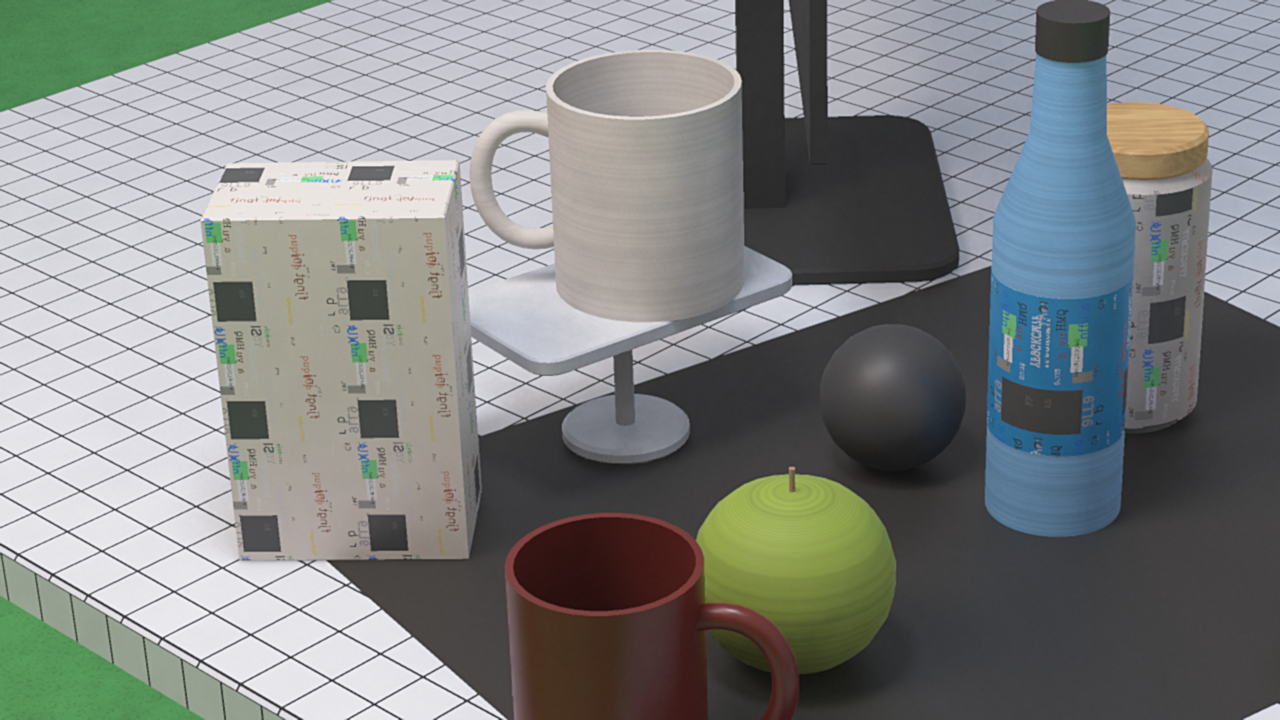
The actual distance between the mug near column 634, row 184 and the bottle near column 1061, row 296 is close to 7.6 inches.
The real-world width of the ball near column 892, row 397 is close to 2.6 inches.
